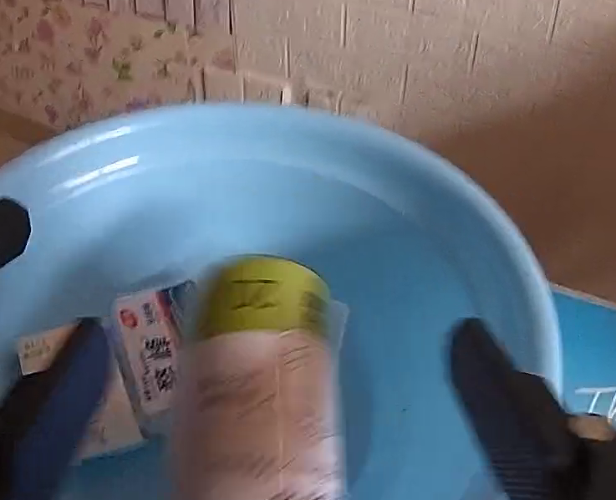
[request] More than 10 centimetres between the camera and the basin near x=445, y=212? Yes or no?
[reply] yes
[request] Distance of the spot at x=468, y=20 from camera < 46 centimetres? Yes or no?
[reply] no
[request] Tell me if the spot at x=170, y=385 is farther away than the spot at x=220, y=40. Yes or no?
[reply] no
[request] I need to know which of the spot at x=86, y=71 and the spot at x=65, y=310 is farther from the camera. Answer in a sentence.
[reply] Checking the spot at x=86, y=71 against the spot at x=65, y=310, the farther from the camera turns out to be the spot at x=86, y=71.
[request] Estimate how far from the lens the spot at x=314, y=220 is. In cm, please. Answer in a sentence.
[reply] From the viewpoint of this photo, the spot at x=314, y=220 is 26.6 centimetres away.
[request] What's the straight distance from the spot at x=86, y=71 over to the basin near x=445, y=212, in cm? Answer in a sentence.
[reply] The straight-line distance between the spot at x=86, y=71 and the basin near x=445, y=212 is 104.9 centimetres.
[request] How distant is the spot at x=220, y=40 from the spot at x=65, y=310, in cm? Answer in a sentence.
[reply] As the crow flies, the spot at x=65, y=310 to the spot at x=220, y=40 is 69.9 centimetres.
